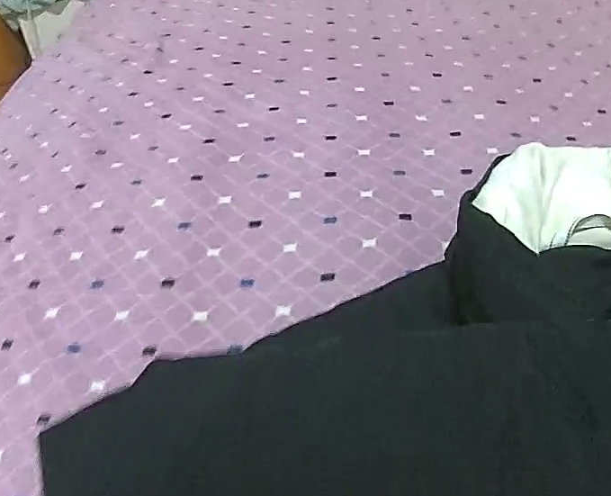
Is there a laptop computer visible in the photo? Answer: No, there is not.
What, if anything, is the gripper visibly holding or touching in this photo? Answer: No gripper is visible in the photo, so nothing can be seen being held or touched.
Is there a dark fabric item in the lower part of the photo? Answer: Yes, there is.
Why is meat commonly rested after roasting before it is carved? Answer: Resting helps the meat retain more of its juices when it is carved.
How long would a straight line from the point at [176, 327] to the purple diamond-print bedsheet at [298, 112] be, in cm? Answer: ~22.6 centimeters
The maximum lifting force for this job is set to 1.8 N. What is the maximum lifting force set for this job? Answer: 1.8 N.
